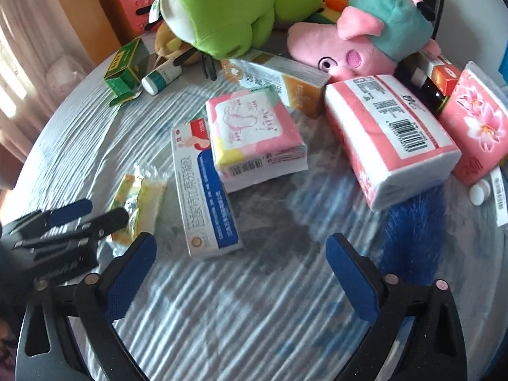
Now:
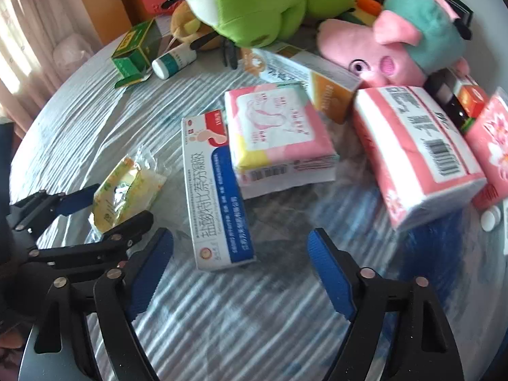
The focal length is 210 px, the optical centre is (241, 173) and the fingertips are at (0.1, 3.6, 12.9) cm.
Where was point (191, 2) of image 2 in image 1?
[170, 23]
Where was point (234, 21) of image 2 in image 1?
[209, 37]
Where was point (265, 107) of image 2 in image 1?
[239, 111]
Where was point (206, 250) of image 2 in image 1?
[197, 239]
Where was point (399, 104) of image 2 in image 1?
[364, 92]
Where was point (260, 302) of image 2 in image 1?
[250, 286]
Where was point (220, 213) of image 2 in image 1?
[207, 206]
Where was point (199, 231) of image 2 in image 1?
[190, 223]
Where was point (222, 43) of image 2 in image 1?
[201, 57]
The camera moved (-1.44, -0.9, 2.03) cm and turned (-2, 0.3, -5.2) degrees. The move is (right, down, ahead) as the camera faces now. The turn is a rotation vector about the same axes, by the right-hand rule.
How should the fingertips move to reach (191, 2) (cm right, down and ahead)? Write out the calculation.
Match in image 1: (170, 23)
Lens distortion: too large to triangulate
Depth by eye ~ 14.2 cm
Right of the camera ~ -4.6 cm
Down from the camera ~ -15.9 cm
Offset = (right, down, depth) - fingertips = (-4.6, -15.9, 14.2) - (0.1, 3.6, 12.9) = (-4.7, -19.5, 1.3) cm
Between the fingers? no
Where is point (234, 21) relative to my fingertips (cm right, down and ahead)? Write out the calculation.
Match in image 1: (209, 37)
Lens distortion: too large to triangulate
Depth by eye ~ 15.1 cm
Right of the camera ~ -0.6 cm
Down from the camera ~ -13.6 cm
Offset = (right, down, depth) - fingertips = (-0.6, -13.6, 15.1) - (0.1, 3.6, 12.9) = (-0.7, -17.2, 2.2) cm
Between the fingers? no
